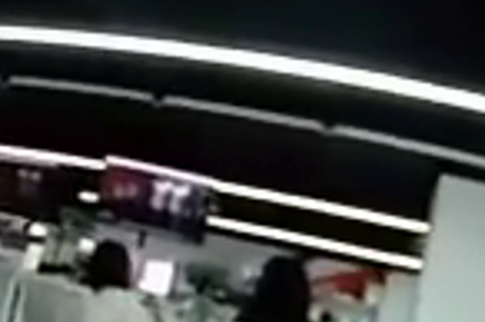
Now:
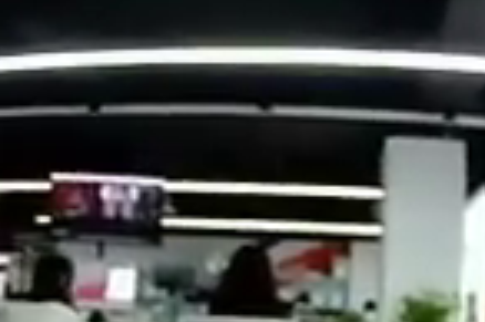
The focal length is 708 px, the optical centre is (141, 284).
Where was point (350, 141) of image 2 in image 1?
[405, 172]
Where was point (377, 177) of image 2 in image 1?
[425, 212]
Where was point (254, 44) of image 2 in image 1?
[327, 61]
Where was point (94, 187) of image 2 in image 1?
[148, 177]
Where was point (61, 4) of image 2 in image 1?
out of view
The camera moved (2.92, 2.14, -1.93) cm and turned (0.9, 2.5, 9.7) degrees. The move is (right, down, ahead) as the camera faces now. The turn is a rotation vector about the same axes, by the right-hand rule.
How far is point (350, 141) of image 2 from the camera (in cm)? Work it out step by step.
Same point in image 1: (405, 172)
Lens distortion: too large to triangulate
Depth ≈ 569.3 cm
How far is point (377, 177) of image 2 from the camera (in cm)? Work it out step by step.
Same point in image 1: (425, 212)
Lens distortion: too large to triangulate
Depth ≈ 577.2 cm
